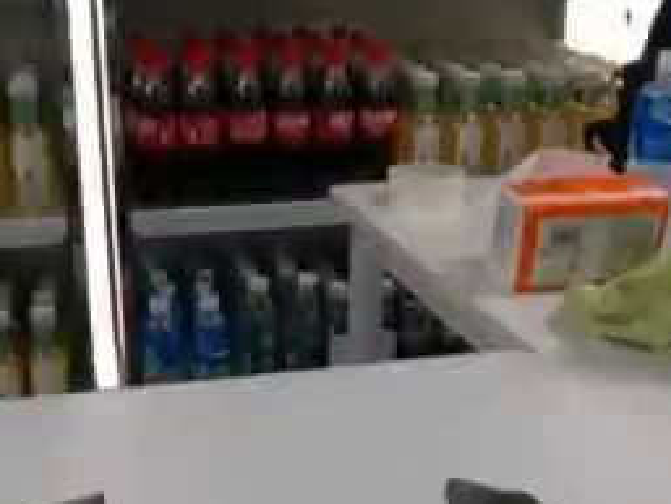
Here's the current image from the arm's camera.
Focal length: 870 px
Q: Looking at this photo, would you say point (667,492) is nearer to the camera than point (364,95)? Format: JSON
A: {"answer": true}
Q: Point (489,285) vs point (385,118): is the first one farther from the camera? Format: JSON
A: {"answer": false}
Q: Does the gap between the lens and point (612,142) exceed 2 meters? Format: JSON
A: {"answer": false}
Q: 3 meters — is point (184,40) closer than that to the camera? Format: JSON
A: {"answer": true}
